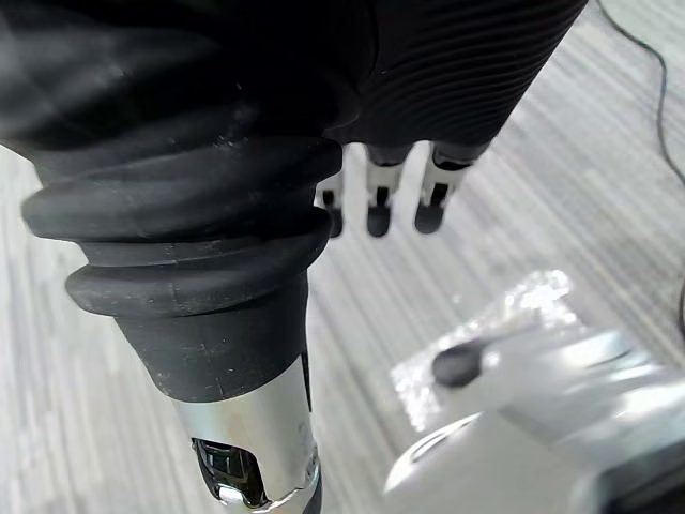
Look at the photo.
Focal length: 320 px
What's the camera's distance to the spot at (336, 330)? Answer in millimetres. ~602 mm.
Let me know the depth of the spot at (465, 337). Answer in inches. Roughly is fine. ~21 in.
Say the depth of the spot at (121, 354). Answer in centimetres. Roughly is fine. ~76 cm.
